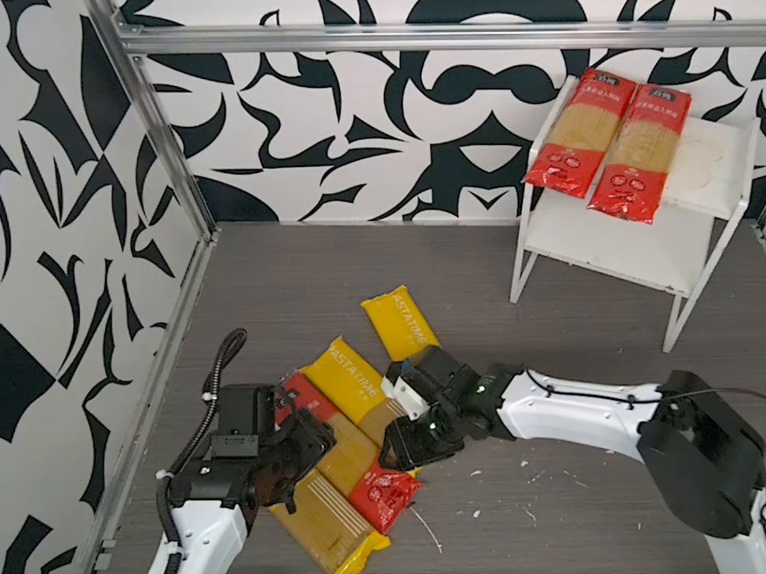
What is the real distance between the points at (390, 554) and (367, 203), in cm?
69.1
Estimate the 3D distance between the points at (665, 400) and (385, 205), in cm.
82.7
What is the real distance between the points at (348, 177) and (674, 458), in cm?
88.5
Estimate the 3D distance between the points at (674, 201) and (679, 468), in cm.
42.6
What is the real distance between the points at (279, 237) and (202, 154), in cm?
22.7
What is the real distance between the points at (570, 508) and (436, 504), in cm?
19.7
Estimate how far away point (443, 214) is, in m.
1.280
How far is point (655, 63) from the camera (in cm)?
102.3
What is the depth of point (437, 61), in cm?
101.7
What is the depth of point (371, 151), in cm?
115.9
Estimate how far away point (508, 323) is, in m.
1.098
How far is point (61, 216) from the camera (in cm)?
84.8
